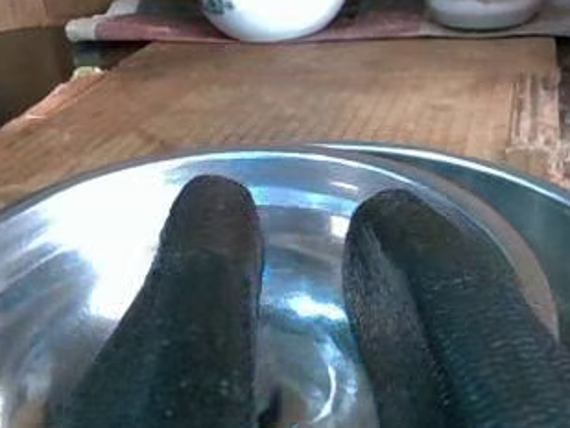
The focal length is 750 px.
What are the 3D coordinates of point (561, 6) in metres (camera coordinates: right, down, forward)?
(0.169, -0.127, 0.462)

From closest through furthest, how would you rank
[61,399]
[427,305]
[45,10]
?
[427,305], [61,399], [45,10]

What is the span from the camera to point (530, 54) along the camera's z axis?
405mm

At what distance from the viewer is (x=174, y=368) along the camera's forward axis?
6.3 centimetres

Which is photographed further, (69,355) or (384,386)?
(69,355)

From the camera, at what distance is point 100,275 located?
19.3cm

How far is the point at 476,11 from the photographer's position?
1.452 ft

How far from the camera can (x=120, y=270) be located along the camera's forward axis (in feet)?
0.636

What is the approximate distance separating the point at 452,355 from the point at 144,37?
489mm

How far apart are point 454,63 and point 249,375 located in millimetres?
366

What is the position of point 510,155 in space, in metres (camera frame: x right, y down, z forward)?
(0.088, -0.023, 0.302)

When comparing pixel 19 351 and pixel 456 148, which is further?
pixel 456 148

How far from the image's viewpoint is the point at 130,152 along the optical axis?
351 mm

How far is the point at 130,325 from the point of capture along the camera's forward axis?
7.0cm

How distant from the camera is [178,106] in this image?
39.9 cm

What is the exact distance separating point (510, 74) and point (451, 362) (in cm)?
34.2

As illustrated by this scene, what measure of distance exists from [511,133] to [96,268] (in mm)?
198

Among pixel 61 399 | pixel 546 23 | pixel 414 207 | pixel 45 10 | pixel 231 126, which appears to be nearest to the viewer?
pixel 414 207

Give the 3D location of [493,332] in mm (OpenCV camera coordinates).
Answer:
(18, 10, 68)

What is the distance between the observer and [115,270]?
0.635 feet

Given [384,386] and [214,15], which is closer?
[384,386]

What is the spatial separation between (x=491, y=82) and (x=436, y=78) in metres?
0.028

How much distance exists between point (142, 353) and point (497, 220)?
5.15 inches
